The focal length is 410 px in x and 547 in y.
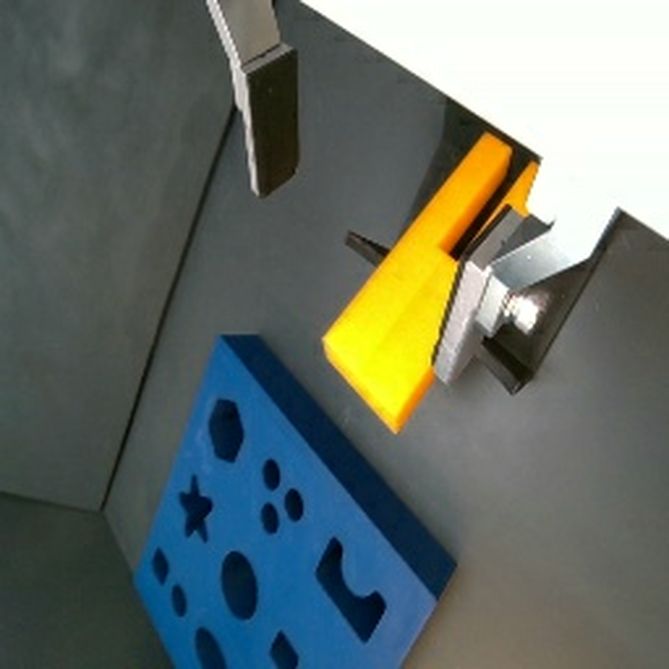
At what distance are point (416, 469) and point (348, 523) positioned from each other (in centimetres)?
6.3

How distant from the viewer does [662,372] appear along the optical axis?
233mm

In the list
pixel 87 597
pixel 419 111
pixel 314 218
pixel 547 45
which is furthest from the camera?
pixel 87 597

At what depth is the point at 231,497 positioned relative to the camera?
0.34 meters

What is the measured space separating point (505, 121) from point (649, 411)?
234 millimetres

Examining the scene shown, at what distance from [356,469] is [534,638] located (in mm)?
144

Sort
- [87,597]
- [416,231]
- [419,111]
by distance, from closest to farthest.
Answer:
1. [416,231]
2. [419,111]
3. [87,597]

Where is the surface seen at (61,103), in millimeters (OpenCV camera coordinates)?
(-246, -163, 375)

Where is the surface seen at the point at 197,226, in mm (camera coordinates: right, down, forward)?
(-139, -90, 439)

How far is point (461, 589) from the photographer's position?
29.2 centimetres

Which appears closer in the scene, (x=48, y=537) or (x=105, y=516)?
(x=48, y=537)

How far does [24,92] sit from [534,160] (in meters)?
0.43

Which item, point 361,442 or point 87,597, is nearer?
point 361,442

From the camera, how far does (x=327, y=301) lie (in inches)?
13.88

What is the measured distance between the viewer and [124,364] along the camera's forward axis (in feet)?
1.55

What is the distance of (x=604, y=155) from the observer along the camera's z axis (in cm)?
6.2

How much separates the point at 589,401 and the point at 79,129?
1.494 ft

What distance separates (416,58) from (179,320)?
0.42m

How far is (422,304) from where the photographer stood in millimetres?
222

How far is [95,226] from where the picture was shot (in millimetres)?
416

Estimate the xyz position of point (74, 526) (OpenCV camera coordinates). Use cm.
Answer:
(-31.6, 17.8, 50.8)

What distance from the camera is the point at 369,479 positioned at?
315 millimetres

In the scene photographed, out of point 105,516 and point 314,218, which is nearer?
point 314,218
